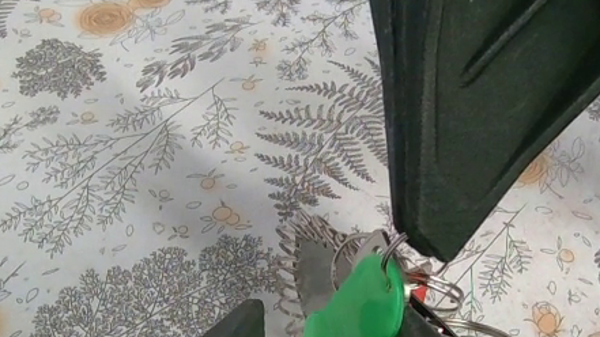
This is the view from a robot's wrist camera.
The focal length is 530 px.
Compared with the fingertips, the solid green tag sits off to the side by 6 mm right.
